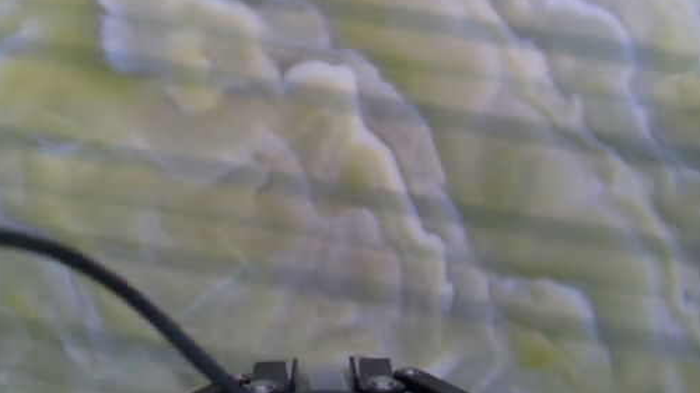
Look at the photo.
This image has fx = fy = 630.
Q1. Estimate how far from the lens point 104,158 is.
A1. 27.2 cm

Q2. Depth estimate for point 304,118, please.
A2. 27.4 cm

Q3. Estimate the distance between the camera and point 611,273.
A3. 27.5 cm

Q4. How far is point 394,204 from me, looking through this camera?
A4. 27.4 cm

